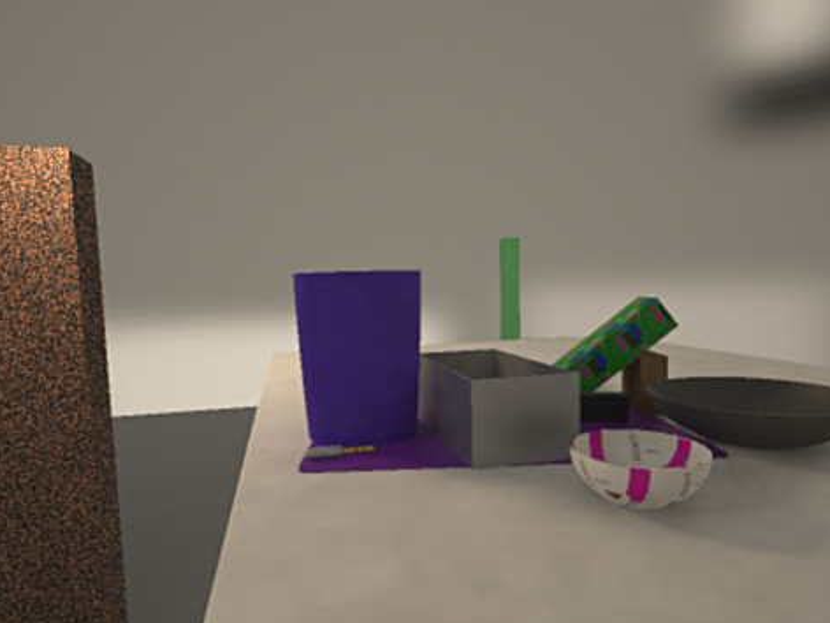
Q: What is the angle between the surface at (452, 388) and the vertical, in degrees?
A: around 0 deg
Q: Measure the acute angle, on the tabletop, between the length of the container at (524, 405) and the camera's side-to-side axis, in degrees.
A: around 76 deg
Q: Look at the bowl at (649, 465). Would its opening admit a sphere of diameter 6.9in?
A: no
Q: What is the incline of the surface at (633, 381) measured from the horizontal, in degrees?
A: around 90 deg
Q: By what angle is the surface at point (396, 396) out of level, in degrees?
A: around 86 deg
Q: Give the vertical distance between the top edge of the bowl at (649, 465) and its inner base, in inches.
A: around 1.3in
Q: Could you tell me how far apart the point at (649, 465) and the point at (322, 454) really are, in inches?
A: around 10.7in
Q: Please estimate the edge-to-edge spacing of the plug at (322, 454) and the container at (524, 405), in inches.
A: around 2.8in
